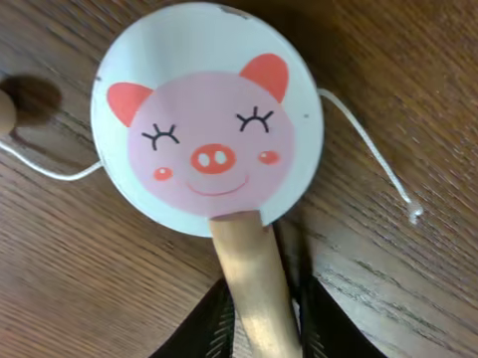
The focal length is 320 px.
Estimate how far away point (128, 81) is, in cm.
6.3
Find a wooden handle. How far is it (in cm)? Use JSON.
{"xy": [245, 245], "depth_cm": 7.8}
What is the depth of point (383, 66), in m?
0.07
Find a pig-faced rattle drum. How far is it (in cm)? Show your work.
Pixel: (207, 124)
Endpoints: (141, 211), (277, 31)
Apparent span = √((277 − 141)² + (211 − 31)²) = 226 px
Real span ≈ 4.9 cm
Distance from the camera = focal length × real span / apparent span = 320 × 4.9 / 226 = 6.9 cm
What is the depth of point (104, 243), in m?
0.09
